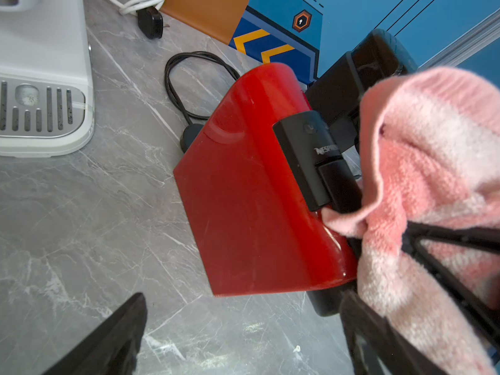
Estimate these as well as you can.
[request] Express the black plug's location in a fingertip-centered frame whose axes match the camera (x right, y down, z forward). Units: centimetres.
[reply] (-16.3, -30.7, 26.7)
